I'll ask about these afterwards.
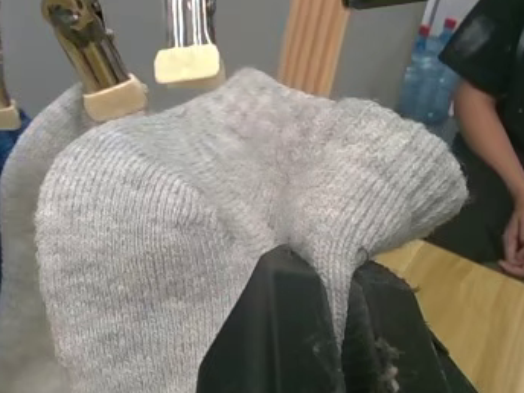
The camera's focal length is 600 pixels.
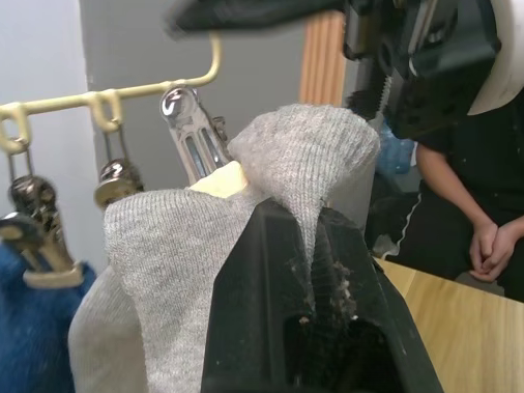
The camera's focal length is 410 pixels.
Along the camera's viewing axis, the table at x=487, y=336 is 43.3 centimetres out.
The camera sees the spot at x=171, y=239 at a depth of 10.1 centimetres.
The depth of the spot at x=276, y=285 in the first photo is 8.0 centimetres.
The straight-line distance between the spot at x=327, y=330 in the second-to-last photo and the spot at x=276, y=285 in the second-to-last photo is 1.2 centimetres.
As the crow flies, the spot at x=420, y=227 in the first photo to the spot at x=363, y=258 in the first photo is 1.3 centimetres.
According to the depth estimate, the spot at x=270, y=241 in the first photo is 10.5 centimetres from the camera.
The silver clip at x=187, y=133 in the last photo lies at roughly 14.9 centimetres from the camera.
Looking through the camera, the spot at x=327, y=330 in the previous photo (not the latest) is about 7.1 centimetres away.
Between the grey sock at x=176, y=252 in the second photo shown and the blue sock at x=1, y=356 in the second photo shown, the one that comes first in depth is the grey sock.
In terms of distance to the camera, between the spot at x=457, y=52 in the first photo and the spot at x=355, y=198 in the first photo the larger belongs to the spot at x=457, y=52 in the first photo.
